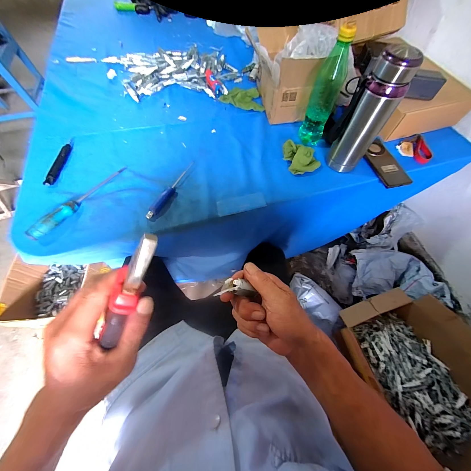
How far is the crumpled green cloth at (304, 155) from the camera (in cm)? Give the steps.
Edges: (283, 159), (316, 159)
Actual size across the line of sight ≈ 8.5 cm
Apparent size = 316 - 283 = 33 px
Focal length ≈ 210 px
Depth = focal length · actual size / apparent size = 210 · 8.5 / 33 = 54.1 cm
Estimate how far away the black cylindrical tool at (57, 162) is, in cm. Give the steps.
Edges: (70, 142), (47, 185)
Actual size across the line of sight ≈ 12.7 cm
Apparent size = √((70 - 47)² + (185 - 142)²) = 49 px
Depth = focal length · actual size / apparent size = 210 · 12.7 / 49 = 54.4 cm
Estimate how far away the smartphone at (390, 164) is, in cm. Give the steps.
Edges: (373, 140), (408, 184)
Actual size across the line of sight ≈ 14.7 cm
Apparent size = √((408 - 373)² + (184 - 140)²) = 56 px
Depth = focal length · actual size / apparent size = 210 · 14.7 / 56 = 55.1 cm
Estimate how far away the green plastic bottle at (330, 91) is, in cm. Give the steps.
Edges: (353, 22), (303, 144)
Actual size across the line of sight ≈ 31.6 cm
Apparent size = √((353 - 303)² + (144 - 22)²) = 132 px
Depth = focal length · actual size / apparent size = 210 · 31.6 / 132 = 50.3 cm
